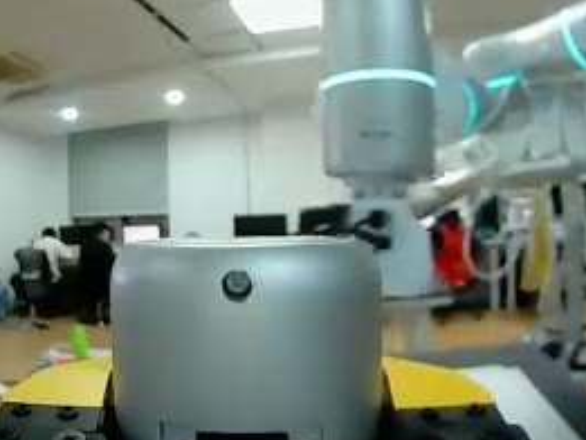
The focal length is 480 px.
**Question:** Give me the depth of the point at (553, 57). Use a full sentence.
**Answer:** The point at (553, 57) is at a depth of 63.9 centimetres.

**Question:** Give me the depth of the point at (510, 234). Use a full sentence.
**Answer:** The point at (510, 234) is at a depth of 492.6 centimetres.

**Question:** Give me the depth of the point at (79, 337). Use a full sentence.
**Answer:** The point at (79, 337) is at a depth of 257.6 centimetres.

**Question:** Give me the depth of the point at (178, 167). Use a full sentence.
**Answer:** The point at (178, 167) is at a depth of 548.8 centimetres.

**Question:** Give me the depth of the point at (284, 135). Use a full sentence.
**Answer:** The point at (284, 135) is at a depth of 538.8 centimetres.

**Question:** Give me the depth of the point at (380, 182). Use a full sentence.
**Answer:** The point at (380, 182) is at a depth of 36.5 centimetres.

